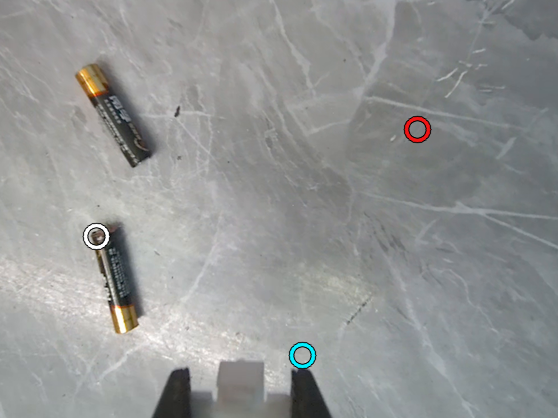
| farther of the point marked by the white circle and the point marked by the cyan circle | The point marked by the cyan circle. |
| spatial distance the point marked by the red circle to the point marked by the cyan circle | 0.110 m. |
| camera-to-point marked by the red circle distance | 0.170 m. |
